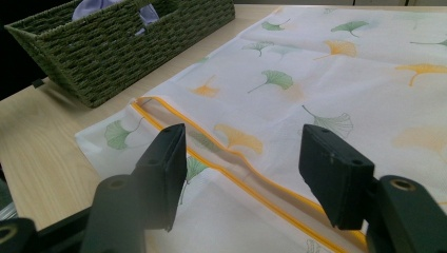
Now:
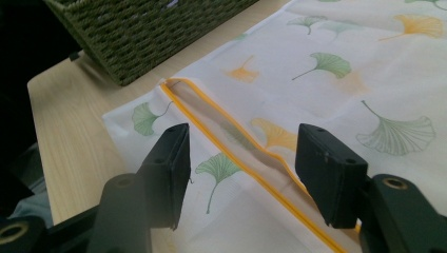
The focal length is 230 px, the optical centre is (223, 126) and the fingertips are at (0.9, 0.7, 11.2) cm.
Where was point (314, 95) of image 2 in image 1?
[266, 104]
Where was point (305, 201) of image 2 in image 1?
[266, 189]
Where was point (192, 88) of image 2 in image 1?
[162, 104]
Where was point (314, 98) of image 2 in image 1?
[266, 106]
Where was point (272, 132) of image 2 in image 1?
[233, 135]
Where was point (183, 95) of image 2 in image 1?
[153, 111]
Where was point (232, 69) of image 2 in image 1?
[196, 86]
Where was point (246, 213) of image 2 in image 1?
[214, 200]
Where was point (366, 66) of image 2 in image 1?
[304, 80]
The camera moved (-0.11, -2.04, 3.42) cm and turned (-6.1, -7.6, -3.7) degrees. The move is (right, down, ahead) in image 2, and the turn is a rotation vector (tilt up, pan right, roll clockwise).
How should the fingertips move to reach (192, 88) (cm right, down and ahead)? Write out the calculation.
In image 1: (162, 104)
Lens distortion: small
Without the rotation = (162, 104) rotated by (6.1, 7.6, 3.7) degrees = (195, 77)
Disparity in y = 77 - 88 = -11 px
Pixels from centre = 77 - 126 = -49 px
Depth = (focal length · move down - pixels from centre · move ahead) / disparity = (230 · (-2.04) - (-49) · 3.42) / (-11) = (-469.2 - (-167.58)) / (-11) = -301.62 / (-11) = 27.4 cm
Right of the camera = (x - centre x) · depth / focal length = (192 - 223) · 27.4 / 230 = -3.7 cm
Down from the camera = (y - centre y) · depth / focal length = (88 - 126) · 27.4 / 230 = -4.5 cm
From the fingertips = (right, down, depth) - fingertips = (-3.7, -4.5, 27.4) - (0.9, 0.7, 11.2) = (-4.6, -5.2, 16.2) cm
Between the fingers? no
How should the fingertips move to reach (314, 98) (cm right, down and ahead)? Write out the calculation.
In image 1: (266, 106)
Lens distortion: small
Without the rotation = (266, 106) rotated by (6.1, 7.6, 3.7) degrees = (302, 84)
Disparity in y = 84 - 98 = -14 px
Pixels from centre = 84 - 126 = -42 px
Depth = (focal length · move down - pixels from centre · move ahead) / disparity = (230 · (-2.04) - (-42) · 3.42) / (-14) = (-469.2 - (-143.64)) / (-14) = -325.56 / (-14) = 23.3 cm
Right of the camera = (x - centre x) · depth / focal length = (314 - 223) · 23.3 / 230 = 9.2 cm
Down from the camera = (y - centre y) · depth / focal length = (98 - 126) · 23.3 / 230 = -2.8 cm
From the fingertips = (right, down, depth) - fingertips = (9.2, -2.8, 23.3) - (0.9, 0.7, 11.2) = (8.3, -3.5, 12.1) cm
Between the fingers? no
